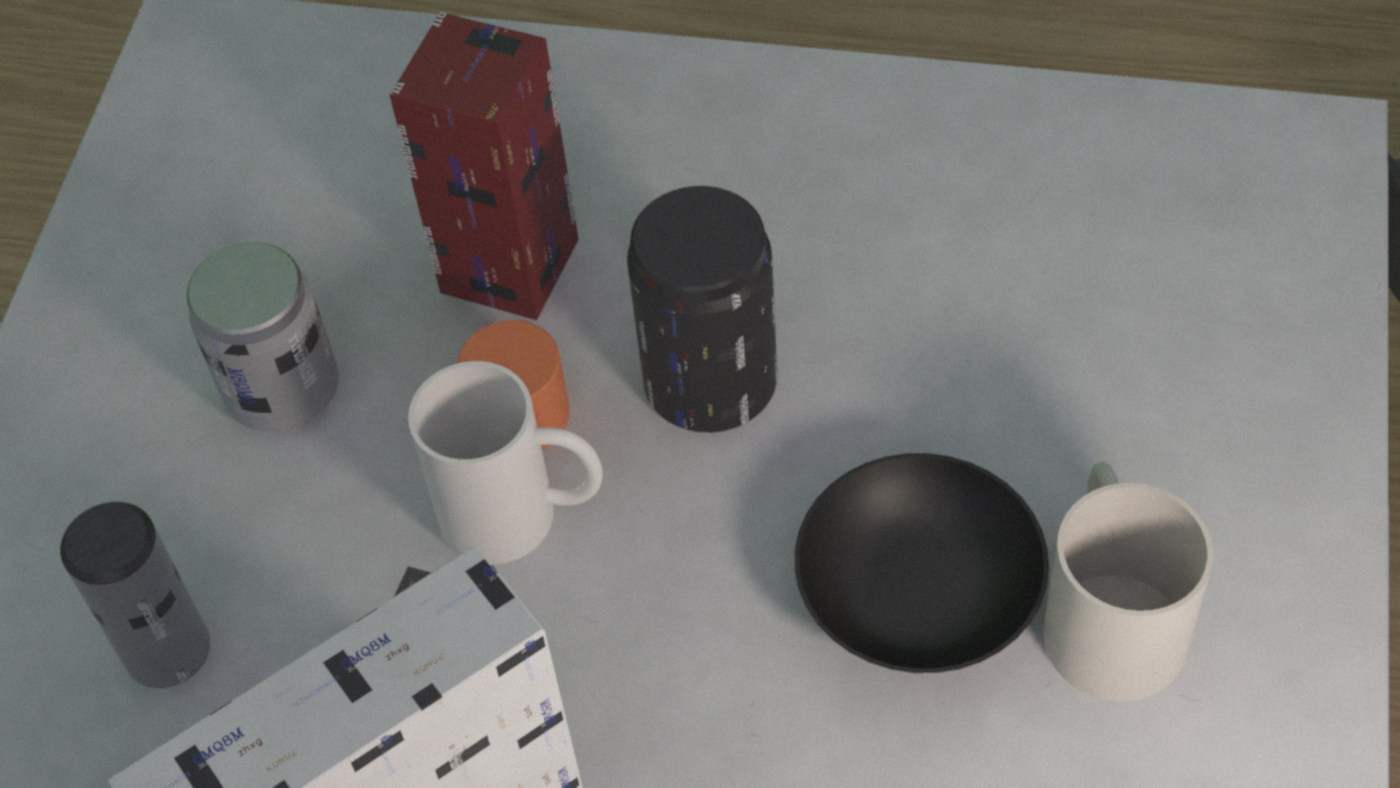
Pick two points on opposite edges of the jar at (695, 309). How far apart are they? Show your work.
Physical span ≈ 8.4 cm
Edges: (634, 317), (773, 300)
Span in pixels = sqrt((773 - 634)^2 + (317 - 300)^2) = 140 px
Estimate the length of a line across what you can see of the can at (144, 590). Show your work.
Physical span ≈ 5.1 cm
Edges: (94, 616), (178, 573)
Span in pixels = sqrt((178 - 94)^2 + (616 - 573)^2) = 94 px
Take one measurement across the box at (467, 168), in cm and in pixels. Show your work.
Physical span ≈ 10.1 cm
Edges: (411, 178), (564, 153)
Span in pixels = sqrt((564 - 411)^2 + (178 - 153)^2) = 155 px
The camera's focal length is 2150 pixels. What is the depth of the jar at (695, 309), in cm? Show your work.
Depth = focal length * physical span / span in pixels = 2150 * 8.4 / 140 = 129.0 cm
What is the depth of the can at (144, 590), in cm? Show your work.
Depth = focal length * physical span / span in pixels = 2150 * 5.1 / 94 = 116.6 cm
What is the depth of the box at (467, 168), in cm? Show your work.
Depth = focal length * physical span / span in pixels = 2150 * 10.1 / 155 = 140.1 cm
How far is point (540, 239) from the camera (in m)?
1.390
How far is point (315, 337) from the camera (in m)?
1.344
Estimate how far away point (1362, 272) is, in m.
1.412
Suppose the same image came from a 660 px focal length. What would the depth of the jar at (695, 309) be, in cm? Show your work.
Depth = focal length * physical span / span in pixels = 660 * 8.4 / 140 = 39.6 cm
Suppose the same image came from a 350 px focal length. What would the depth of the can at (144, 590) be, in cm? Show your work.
Depth = focal length * physical span / span in pixels = 350 * 5.1 / 94 = 19.0 cm
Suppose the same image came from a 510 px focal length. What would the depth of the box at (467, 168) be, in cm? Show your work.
Depth = focal length * physical span / span in pixels = 510 * 10.1 / 155 = 33.2 cm
